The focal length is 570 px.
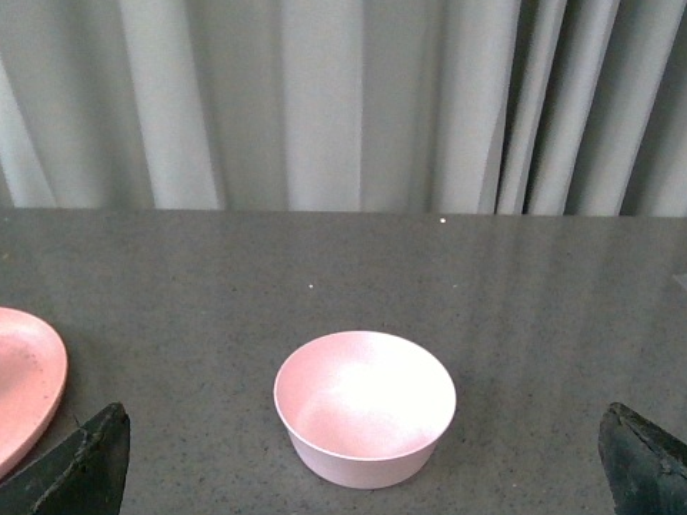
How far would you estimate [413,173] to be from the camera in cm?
71.6

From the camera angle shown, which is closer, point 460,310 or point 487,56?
point 460,310

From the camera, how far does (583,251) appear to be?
0.660 metres

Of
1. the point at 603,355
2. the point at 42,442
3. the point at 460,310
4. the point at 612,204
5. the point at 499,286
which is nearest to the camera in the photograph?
the point at 42,442

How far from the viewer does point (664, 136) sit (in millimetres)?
684

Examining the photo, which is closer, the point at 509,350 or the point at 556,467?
the point at 556,467

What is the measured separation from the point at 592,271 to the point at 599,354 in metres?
0.150

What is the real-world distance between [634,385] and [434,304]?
185mm

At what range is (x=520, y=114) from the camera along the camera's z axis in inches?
25.56

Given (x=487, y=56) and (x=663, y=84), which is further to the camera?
(x=663, y=84)

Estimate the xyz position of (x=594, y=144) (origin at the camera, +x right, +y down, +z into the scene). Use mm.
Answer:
(290, -130, 678)

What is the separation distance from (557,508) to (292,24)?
0.528m

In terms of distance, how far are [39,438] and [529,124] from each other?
1.873ft

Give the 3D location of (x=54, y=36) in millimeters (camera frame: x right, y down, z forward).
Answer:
(-328, -251, 642)

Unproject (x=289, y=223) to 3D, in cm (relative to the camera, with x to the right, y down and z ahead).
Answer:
(-6.8, -4.2, 71.2)

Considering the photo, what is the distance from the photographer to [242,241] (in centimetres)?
66.4

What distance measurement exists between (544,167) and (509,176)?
0.042 m

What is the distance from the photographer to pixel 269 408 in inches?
16.83

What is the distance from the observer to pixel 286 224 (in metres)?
0.707

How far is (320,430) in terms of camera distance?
40.7cm

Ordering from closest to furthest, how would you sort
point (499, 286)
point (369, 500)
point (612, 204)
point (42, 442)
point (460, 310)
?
point (369, 500) → point (42, 442) → point (460, 310) → point (499, 286) → point (612, 204)

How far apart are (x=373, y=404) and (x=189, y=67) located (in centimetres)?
44.3

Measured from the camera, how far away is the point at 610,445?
0.320 ft
